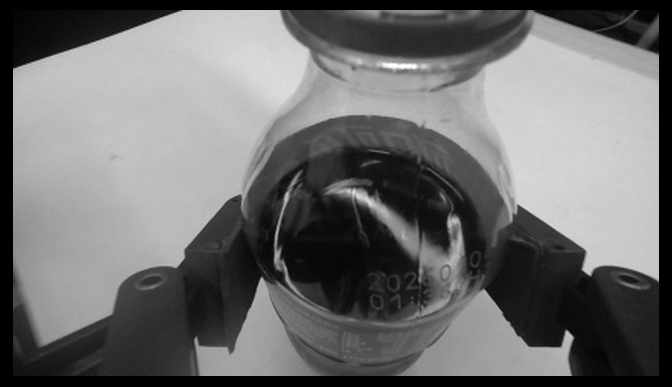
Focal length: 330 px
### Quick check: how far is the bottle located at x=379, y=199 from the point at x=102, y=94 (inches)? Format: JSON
{"answer_in": 14.1}

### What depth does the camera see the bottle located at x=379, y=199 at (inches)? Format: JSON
{"answer_in": 2.5}

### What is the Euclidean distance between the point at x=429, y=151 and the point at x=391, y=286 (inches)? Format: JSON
{"answer_in": 1.1}

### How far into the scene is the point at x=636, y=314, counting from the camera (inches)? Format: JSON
{"answer_in": 2.2}

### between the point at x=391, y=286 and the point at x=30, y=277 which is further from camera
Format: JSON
{"answer": "point at x=30, y=277"}

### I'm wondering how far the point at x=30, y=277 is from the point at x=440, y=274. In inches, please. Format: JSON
{"answer_in": 10.1}

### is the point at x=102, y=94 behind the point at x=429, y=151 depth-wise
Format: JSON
{"answer": true}

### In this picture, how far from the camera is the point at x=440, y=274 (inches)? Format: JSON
{"answer_in": 2.6}

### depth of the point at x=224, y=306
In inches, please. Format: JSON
{"answer_in": 2.8}

